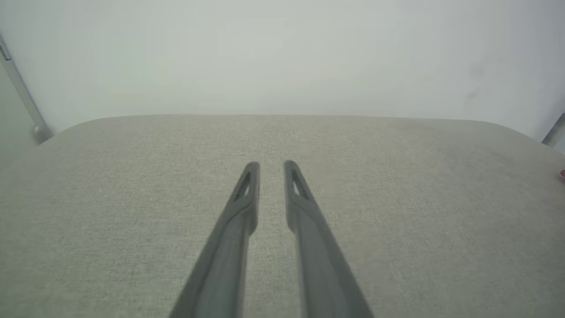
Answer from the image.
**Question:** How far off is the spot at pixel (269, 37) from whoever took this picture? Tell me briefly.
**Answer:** 57.6 cm or so.

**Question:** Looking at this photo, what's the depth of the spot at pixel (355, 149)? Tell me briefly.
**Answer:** About 36.2 cm.

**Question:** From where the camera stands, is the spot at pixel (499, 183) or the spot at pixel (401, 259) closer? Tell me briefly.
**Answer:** The spot at pixel (401, 259), by the look of it.

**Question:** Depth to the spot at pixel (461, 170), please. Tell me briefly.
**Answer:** Close to 32.9 cm.

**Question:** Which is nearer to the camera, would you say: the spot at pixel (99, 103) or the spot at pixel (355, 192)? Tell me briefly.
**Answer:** The closer one is the spot at pixel (355, 192).

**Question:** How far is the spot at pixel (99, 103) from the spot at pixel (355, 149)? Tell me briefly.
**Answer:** I get 73.3 cm.

